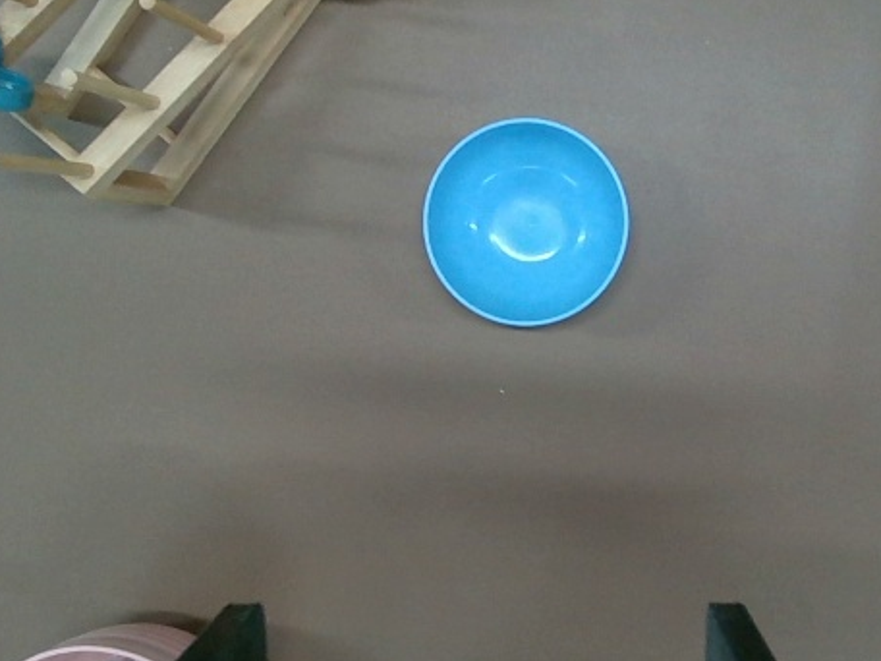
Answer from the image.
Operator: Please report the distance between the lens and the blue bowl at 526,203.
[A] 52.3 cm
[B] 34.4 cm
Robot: A
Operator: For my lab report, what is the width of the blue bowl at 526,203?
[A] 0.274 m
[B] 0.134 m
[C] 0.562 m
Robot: B
